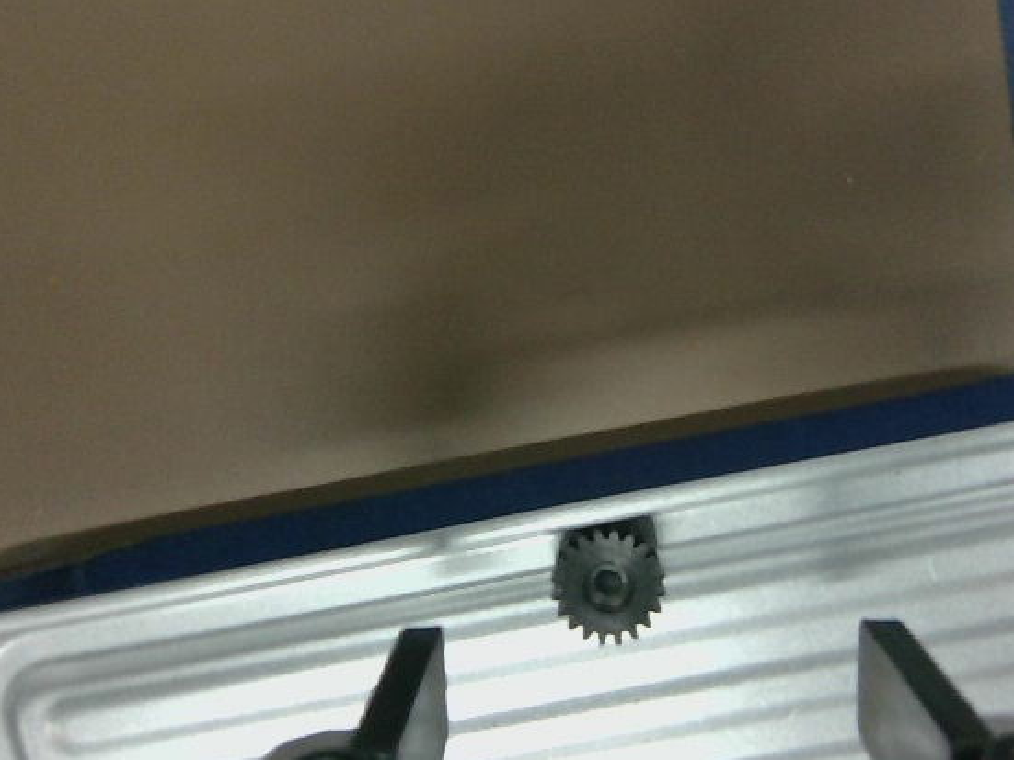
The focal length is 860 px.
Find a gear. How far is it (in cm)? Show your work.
Location: (608, 573)
Opposite edges: (554, 587), (663, 587)
Size in the image = 663 - 554 = 109 px
Actual size ≈ 2.0 cm
Distance = focal length × actual size / size in the image = 860 × 2.0 / 109 = 15.8 cm
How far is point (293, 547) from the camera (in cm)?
17.2
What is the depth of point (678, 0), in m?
0.16
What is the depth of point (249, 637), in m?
0.17
